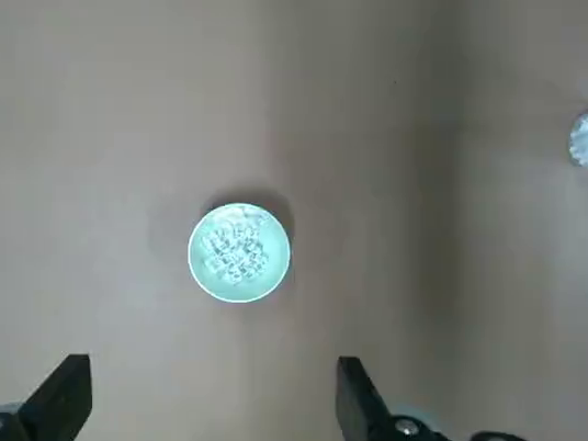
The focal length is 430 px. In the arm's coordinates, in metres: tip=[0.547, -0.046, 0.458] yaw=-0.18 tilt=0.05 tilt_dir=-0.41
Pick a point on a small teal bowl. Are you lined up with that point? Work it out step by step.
Small teal bowl: pixel (230, 216)
Going straight down, the gripper lands at: (223, 218)
Error right in the picture ≈ 0.010 m
Error up in the picture ≈ 0.003 m
Picture right, in the arm's axes = (cos(yaw), sin(yaw)) = (cos(-0.18), sin(-0.18)) = (0.984, -0.179)
Picture up, in the arm's axes = (-sin(yaw), cos(yaw)) = (0.179, 0.984)
Move = error right * picture right + error up * picture up = 0.010 * (0.984, -0.179) + 0.003 * (0.179, 0.984) = (0.010, 0.001) m
Goal = tip + move = (0.547, -0.046) + (0.010, 0.001) = (0.557, -0.045) m
Distance to move = sqrt(0.010^2 + 0.001^2) = 0.010 m
Lined up (within 0.02 m)? 0.010 < 0.02, so yes
